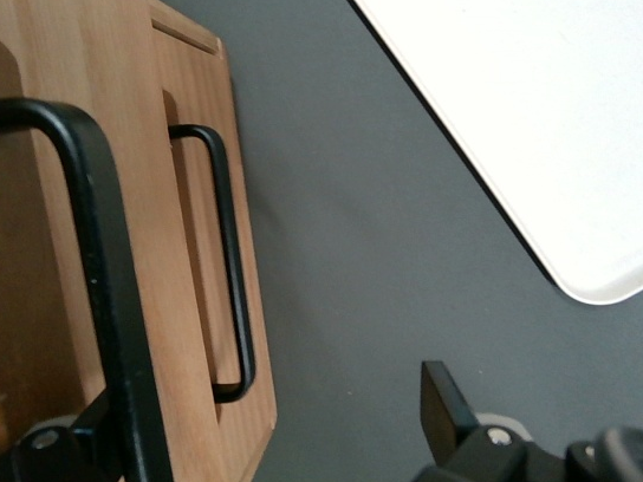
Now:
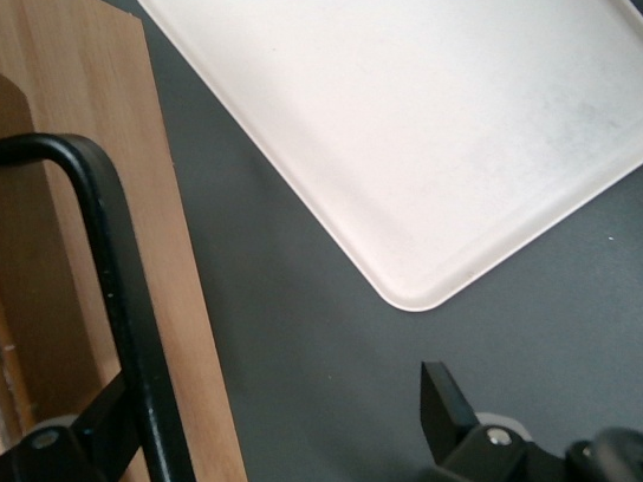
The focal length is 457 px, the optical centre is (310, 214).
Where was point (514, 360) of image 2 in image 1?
out of view
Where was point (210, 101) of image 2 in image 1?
[383, 58]
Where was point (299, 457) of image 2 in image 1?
hidden
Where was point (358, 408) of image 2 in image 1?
[509, 407]
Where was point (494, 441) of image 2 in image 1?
on the gripper
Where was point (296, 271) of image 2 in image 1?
[458, 253]
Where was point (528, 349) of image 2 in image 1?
out of view
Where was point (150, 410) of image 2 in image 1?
on the gripper
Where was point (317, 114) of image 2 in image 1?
[507, 80]
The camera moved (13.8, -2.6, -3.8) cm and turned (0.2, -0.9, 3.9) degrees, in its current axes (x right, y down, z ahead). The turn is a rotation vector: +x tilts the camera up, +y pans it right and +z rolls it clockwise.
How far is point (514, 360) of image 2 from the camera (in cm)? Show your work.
Match in image 1: out of view, so can't triangulate
Depth: about 37.5 cm
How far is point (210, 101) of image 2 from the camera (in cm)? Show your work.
Match in image 1: (383, 58)
Lens distortion: small
Without the rotation = (383, 58) rotated by (-0.2, 0.9, -3.9) degrees = (380, 55)
Shift in x = 380 - 210 = 170 px
Pixels from centre = 380 - 310 = 70 px
Depth = (focal length * move right - pixels from centre * move ahead) / shift = (457 * 13.8 - 70 * (-3.8)) / 170 = (6306.6 - (-266)) / 170 = 6572.6 / 170 = 38.7 cm
